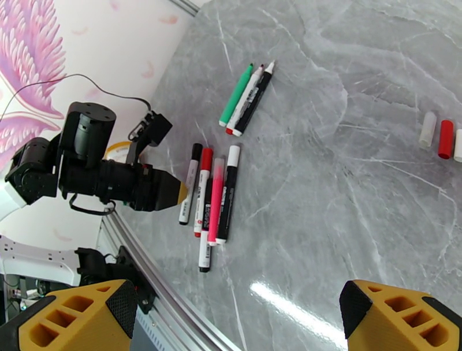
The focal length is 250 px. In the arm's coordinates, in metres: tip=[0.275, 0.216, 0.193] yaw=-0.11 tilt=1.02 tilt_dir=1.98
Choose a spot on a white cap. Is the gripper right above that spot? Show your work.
White cap: at (234, 150)
Going straight down, the gripper lands at: (350, 270)
Error right in the picture ≈ -0.148 m
Error up in the picture ≈ 0.179 m
Picture right, in the arm's axes = (cos(yaw), sin(yaw)) = (cos(-0.11), sin(-0.11)) = (0.994, -0.110)
Picture up, in the arm's axes = (-sin(yaw), cos(yaw)) = (0.110, 0.994)
Move = error right · picture right + error up · picture up = -0.148 · (0.994, -0.110) + 0.179 · (0.110, 0.994) = (-0.127, 0.194) m
Goal = tip + move = (0.275, 0.216) + (-0.127, 0.194) = (0.148, 0.410) m
Length of the move = √((-0.127)² + 0.194²) = 0.232 m
Lined up (within 0.02 m)? 0.232 ≥ 0.02, so no
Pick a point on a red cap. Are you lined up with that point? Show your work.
Red cap: at (207, 152)
Going straight down, the gripper lands at: (350, 270)
Error right in the picture ≈ -0.205 m
Error up in the picture ≈ 0.194 m
Picture right, in the arm's axes = (cos(yaw), sin(yaw)) = (cos(-0.11), sin(-0.11)) = (0.994, -0.110)
Picture up, in the arm's axes = (-sin(yaw), cos(yaw)) = (0.110, 0.994)
Move = error right · picture right + error up · picture up = -0.205 · (0.994, -0.110) + 0.194 · (0.110, 0.994) = (-0.182, 0.215) m
Goal = tip + move = (0.275, 0.216) + (-0.182, 0.215) = (0.093, 0.431) m
Length of the move = √((-0.182)² + 0.215²) = 0.282 m
Lined up (within 0.02 m)? 0.282 ≥ 0.02, so no
